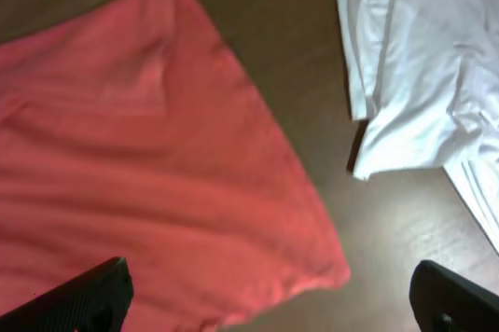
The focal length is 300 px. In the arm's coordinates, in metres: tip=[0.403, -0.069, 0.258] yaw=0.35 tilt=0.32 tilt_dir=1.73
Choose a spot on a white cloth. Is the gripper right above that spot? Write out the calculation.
White cloth: pixel (461, 89)
Spot straight below the gripper: (259, 167)
Gap right in the picture ≈ 0.231 m
Gap up in the picture ≈ 0.090 m
Picture right, in the arm's axes = (cos(yaw), sin(yaw)) = (cos(0.35), sin(0.35)) = (0.939, 0.343)
Picture up, in the arm's axes = (-sin(yaw), cos(yaw)) = (-0.343, 0.939)
Move = gap right × picture right + gap up × picture up = 0.231 × (0.939, 0.343) + 0.090 × (-0.343, 0.939) = (0.186, 0.164) m
Goal = tip + move = (0.403, -0.069) + (0.186, 0.164) = (0.589, 0.095) m
Length of the move = √(0.186² + 0.164²) = 0.248 m
Lined up (within 0.02 m)? 0.248 ≥ 0.02, so no
